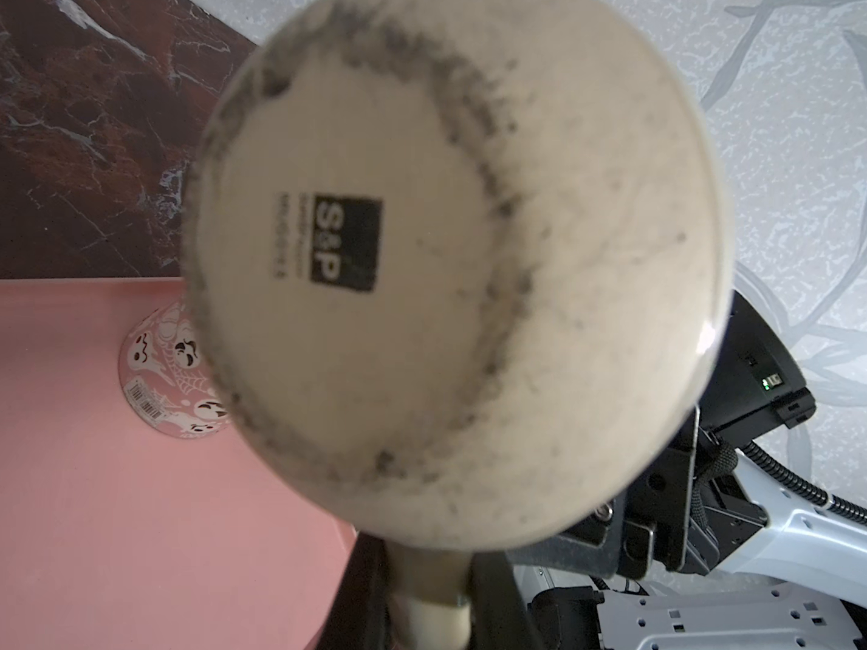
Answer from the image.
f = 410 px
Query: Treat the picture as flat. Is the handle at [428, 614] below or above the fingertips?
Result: below
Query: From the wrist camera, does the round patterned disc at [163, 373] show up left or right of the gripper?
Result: left
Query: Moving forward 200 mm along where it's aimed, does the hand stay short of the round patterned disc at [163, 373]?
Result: no
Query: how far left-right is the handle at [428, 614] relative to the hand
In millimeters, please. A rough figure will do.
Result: 2 mm left
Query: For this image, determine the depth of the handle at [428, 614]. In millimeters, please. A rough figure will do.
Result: 70 mm
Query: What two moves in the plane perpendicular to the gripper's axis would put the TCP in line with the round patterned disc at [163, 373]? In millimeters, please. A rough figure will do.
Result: 159 mm left, 50 mm down
